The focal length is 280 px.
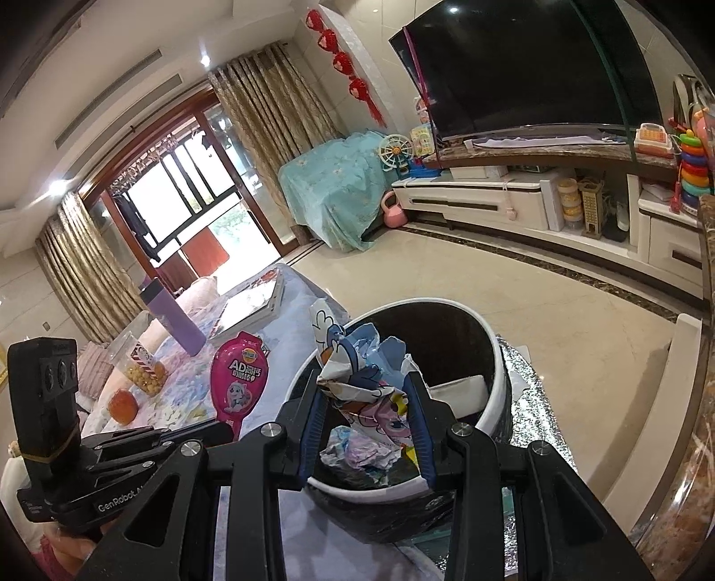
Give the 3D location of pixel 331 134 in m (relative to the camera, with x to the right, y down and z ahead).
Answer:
(-0.315, -1.675, 2.278)

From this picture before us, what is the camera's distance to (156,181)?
8.656ft

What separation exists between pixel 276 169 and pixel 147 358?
2224 mm

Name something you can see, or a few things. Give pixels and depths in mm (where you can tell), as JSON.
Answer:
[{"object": "orange", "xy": [120, 402]}, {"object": "bin", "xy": [497, 358], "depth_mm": 173}, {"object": "snack jar", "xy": [139, 365], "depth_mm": 469}, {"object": "purple bottle", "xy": [171, 314], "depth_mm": 485}, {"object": "crumpled cartoon-printed wrapper", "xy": [362, 375], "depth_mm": 106}]

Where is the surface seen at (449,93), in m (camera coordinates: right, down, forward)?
(0.412, -1.042, 0.991)

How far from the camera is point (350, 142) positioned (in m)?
1.858

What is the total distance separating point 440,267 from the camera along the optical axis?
1254mm

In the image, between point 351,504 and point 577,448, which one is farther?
point 577,448

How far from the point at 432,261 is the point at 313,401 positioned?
1318mm

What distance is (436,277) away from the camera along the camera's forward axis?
1.209 meters

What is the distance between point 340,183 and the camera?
171.5cm

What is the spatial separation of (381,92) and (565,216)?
1.450 metres

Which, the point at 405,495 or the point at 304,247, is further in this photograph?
the point at 304,247

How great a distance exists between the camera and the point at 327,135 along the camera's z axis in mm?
2266

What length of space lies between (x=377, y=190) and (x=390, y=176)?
0.132m

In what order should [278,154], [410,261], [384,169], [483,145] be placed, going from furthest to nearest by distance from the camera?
[278,154], [384,169], [410,261], [483,145]

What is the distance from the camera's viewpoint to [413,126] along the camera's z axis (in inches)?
61.48

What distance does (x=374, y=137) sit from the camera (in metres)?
1.705
